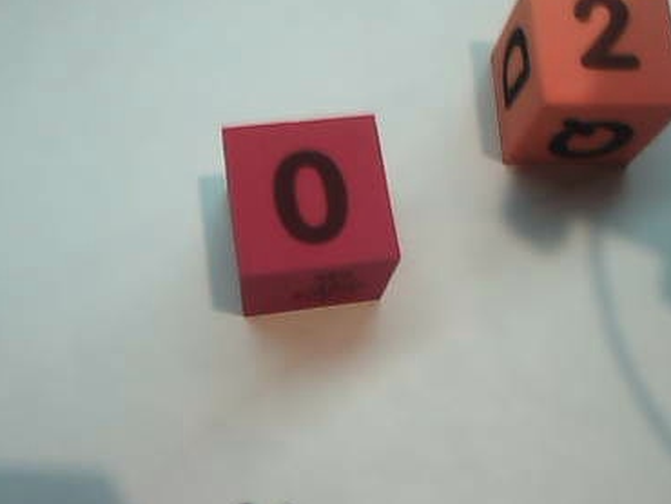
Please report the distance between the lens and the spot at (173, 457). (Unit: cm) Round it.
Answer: 28 centimeters
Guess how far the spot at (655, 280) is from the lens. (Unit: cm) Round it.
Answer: 31 centimeters
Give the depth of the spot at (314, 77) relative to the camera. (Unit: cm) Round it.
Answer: 33 centimeters
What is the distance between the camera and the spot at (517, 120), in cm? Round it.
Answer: 30 centimeters
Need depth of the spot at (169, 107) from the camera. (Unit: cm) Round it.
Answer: 32 centimeters
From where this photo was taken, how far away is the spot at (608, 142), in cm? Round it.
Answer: 31 centimeters
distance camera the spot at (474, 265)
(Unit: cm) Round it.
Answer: 31 centimeters
